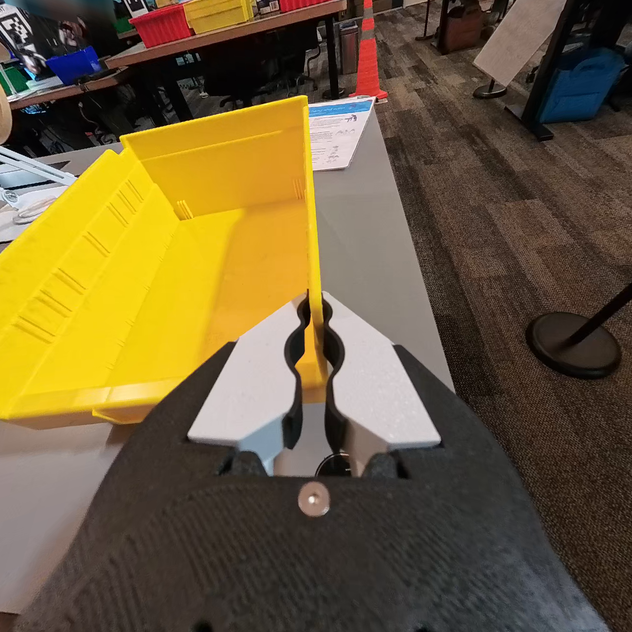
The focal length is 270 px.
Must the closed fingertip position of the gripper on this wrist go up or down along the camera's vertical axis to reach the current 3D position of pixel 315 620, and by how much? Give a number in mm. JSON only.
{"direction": "down", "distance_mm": 57}

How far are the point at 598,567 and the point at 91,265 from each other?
3.586 ft

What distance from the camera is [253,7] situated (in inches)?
52.89

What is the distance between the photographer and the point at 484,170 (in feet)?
5.141

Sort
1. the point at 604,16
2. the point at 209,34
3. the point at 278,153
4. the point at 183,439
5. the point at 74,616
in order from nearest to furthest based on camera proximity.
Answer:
the point at 74,616 → the point at 183,439 → the point at 278,153 → the point at 209,34 → the point at 604,16

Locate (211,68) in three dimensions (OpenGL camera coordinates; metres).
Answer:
(-0.578, 1.366, -1.466)

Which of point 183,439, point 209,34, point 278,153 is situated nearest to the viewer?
point 183,439

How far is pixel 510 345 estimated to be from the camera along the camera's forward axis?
92.6 centimetres

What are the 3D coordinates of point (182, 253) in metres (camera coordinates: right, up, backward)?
(-0.156, 0.073, -0.311)

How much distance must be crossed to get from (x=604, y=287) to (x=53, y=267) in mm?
1501

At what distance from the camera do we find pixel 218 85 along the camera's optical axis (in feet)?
6.116

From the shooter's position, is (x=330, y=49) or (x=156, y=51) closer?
(x=156, y=51)

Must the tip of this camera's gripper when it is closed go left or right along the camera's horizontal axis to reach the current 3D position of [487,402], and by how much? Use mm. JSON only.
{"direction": "right", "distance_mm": 537}

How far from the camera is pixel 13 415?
0.156 meters

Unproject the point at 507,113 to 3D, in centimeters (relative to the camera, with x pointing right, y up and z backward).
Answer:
(140.7, 148.9, -194.9)

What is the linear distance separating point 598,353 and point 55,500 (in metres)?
1.240

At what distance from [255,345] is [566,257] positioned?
1.488 metres

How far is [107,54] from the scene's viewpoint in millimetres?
1845

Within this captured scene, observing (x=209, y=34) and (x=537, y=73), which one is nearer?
(x=209, y=34)

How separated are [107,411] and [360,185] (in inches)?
13.65

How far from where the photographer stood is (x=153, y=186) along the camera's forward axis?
12.40 inches

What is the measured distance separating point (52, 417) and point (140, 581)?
0.173 meters

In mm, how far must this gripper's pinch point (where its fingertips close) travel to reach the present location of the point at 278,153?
230

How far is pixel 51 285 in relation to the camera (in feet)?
0.643

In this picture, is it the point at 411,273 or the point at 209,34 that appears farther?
the point at 209,34

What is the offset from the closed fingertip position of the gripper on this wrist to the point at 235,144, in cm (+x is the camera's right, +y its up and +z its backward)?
(-8.9, 17.6, -14.1)

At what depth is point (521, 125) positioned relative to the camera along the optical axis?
1818 millimetres
